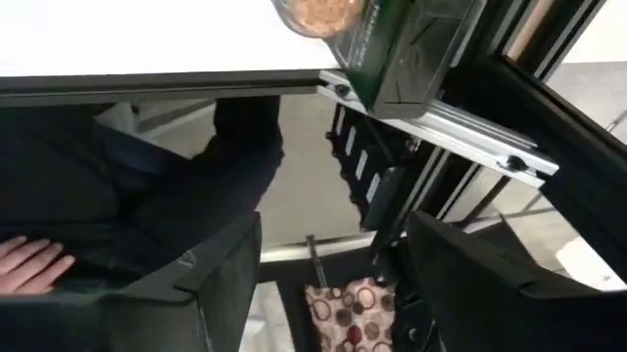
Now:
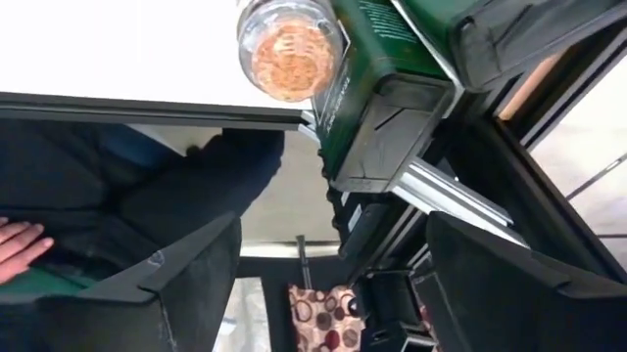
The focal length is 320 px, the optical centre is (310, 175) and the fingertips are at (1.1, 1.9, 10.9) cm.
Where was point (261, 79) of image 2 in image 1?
[299, 14]
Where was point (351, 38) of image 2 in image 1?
out of view
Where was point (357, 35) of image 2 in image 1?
out of view
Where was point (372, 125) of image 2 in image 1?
[408, 40]
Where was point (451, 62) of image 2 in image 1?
out of view
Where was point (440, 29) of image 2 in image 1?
out of view
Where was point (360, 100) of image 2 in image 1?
[393, 19]
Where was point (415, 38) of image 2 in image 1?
out of view
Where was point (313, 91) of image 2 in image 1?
[345, 22]
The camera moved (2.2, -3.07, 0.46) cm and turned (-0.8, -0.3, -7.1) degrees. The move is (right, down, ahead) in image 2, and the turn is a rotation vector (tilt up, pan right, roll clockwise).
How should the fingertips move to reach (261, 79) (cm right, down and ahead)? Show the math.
Same point in image 1: (299, 14)
Lens distortion: small
Without the rotation = (299, 14) rotated by (0.8, 0.3, 7.1) degrees = (321, 8)
Disparity in y = 8 - 79 = -71 px
Pixels from centre = 8 - 175 = -167 px
Depth = (focal length × move down - pixels from centre × move ahead) / disparity = (320 × (-3.07) - (-167) × 0.46) / (-71) = (-982.4 - (-76.82)) / (-71) = -905.58 / (-71) = 12.8 cm
Right of the camera = (x - centre x) × depth / focal length = (261 - 310) × 12.8 / 320 = -2.0 cm
Down from the camera = (y - centre y) × depth / focal length = (79 - 175) × 12.8 / 320 = -3.8 cm
From the fingertips = (right, down, depth) - fingertips = (-2.0, -3.8, 12.8) - (1.1, 1.9, 10.9) = (-3.1, -5.7, 1.9) cm
Between the fingers? no
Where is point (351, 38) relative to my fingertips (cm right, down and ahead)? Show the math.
Same point in image 1: out of view, so can't triangulate
Depth by eye ≈ 12.4 cm
Right of the camera = (x - centre x) × depth / focal length = (351 - 310) × 12.4 / 320 = 1.6 cm
Down from the camera = (y - centre y) × depth / focal length = (38 - 175) × 12.4 / 320 = -5.3 cm
From the fingertips = (right, down, depth) - fingertips = (1.6, -5.3, 12.4) - (1.1, 1.9, 10.9) = (0.5, -7.2, 1.5) cm
Between the fingers? no
